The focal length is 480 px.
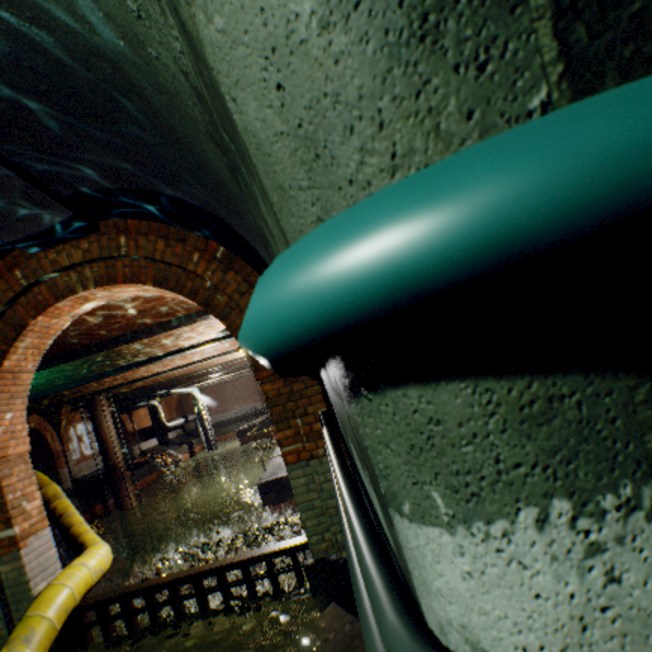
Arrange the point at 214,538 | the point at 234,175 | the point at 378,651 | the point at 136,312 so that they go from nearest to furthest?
the point at 378,651 → the point at 234,175 → the point at 136,312 → the point at 214,538

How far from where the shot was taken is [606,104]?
38cm

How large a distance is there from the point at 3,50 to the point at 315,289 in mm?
2912

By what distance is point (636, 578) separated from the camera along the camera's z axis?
0.47 m

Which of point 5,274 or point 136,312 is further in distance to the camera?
point 136,312

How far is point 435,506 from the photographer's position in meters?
0.54

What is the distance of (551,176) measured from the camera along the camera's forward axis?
36 cm

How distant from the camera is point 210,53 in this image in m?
0.70

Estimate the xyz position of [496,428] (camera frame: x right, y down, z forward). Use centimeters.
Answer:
(17, 11, 49)

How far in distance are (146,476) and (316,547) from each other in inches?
1067

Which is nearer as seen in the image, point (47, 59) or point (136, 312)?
point (47, 59)

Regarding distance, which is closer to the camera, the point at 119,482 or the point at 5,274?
the point at 5,274

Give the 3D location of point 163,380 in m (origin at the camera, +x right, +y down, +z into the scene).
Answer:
(-8.73, 2.97, 24.96)

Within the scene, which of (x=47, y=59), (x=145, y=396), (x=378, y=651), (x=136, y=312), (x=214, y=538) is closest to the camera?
(x=378, y=651)

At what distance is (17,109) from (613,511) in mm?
3788

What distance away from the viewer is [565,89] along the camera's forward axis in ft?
1.59

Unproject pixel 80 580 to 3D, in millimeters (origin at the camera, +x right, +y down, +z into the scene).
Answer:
(-2936, 3043, 5280)

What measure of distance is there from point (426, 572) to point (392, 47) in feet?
1.93

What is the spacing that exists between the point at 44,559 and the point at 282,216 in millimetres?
6515

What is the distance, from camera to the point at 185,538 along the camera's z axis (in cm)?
2802

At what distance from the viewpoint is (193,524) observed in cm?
3069

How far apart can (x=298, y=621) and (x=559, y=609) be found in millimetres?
5055

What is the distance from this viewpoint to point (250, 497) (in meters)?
34.9
